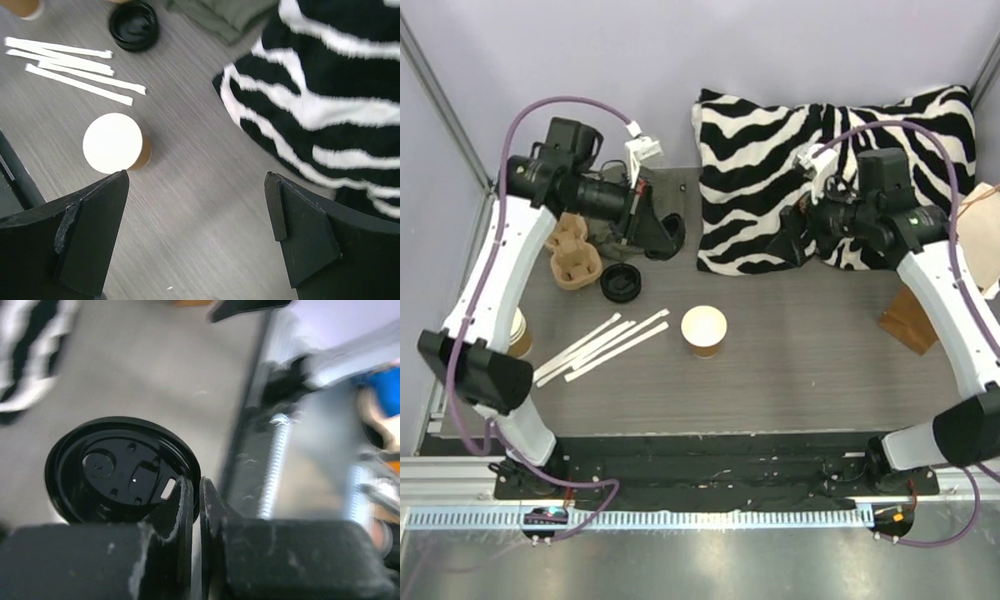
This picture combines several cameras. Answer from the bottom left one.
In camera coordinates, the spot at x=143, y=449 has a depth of 6.0 inches.
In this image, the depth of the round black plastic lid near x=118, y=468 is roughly 6.2 inches.
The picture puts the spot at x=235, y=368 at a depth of 23.8 inches.
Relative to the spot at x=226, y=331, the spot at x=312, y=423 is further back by 4.7 inches.
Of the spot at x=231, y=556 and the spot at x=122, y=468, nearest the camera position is the spot at x=231, y=556.
